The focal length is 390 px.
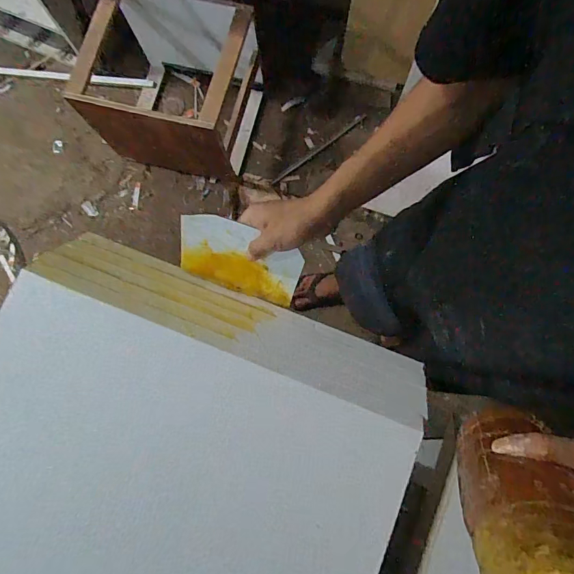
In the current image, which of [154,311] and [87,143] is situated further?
[87,143]

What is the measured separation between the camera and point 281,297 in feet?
1.689

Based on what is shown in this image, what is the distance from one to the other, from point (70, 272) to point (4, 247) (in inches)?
48.96

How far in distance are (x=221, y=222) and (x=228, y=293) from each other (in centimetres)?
10.7

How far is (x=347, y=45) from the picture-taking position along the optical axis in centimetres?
132.3

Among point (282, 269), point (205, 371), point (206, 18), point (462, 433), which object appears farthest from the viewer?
point (206, 18)

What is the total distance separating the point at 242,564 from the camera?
39.3cm

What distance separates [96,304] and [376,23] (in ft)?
4.172

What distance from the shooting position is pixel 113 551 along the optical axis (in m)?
0.389

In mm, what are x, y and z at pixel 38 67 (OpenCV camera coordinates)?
(-973, -861, 1537)

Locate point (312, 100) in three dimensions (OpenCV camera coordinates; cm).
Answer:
(9.6, -70.1, 147.7)

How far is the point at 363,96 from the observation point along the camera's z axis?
4.963ft

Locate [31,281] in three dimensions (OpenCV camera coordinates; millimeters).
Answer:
(-297, -7, 455)

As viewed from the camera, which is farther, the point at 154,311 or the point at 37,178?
the point at 37,178

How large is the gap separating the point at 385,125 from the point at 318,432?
1.061ft

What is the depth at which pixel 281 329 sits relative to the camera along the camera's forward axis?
48.6cm

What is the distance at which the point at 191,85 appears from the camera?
5.000 ft

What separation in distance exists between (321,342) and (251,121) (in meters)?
1.160

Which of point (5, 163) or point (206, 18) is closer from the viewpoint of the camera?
point (206, 18)

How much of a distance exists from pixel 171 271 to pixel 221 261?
8.4 centimetres

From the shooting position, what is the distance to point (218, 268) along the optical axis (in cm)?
50.8

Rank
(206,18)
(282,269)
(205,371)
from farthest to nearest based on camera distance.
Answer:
(206,18)
(282,269)
(205,371)

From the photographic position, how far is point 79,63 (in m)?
1.424
